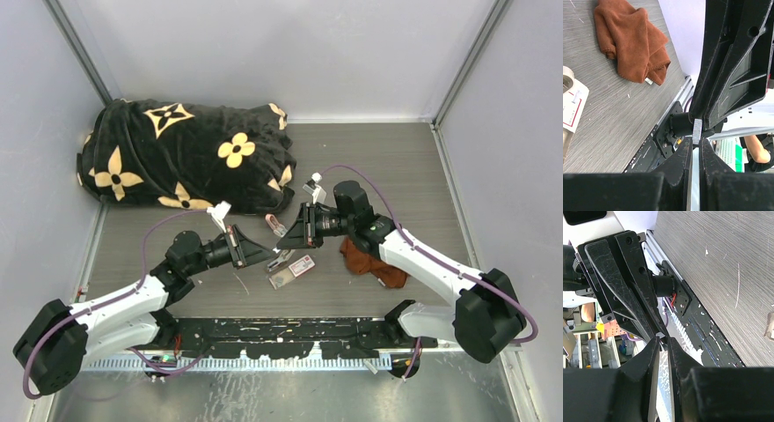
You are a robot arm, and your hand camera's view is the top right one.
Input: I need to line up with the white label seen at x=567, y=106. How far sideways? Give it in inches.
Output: left by 6.4 inches
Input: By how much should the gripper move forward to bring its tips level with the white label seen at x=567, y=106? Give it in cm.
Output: 8.4 centimeters
